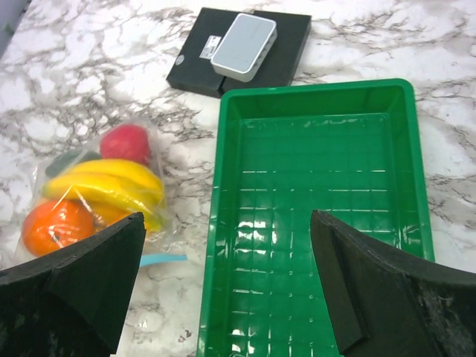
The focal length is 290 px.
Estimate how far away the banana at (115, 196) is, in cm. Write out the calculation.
Physical span ≈ 13.1 cm
Opposite edges: (54, 177), (155, 209)
Span in pixels = √((155 - 54)² + (209 - 177)²) = 106 px
Distance = focal length × physical span / span in pixels = 290 × 13.1 / 106 = 35.8 cm
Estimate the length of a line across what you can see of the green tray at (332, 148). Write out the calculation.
Physical span ≈ 24.4 cm
Opposite edges: (210, 218), (428, 218)
Span in pixels = 428 - 210 = 218 px
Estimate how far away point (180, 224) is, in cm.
43.3
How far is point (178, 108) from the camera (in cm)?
49.7
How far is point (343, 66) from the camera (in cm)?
45.4
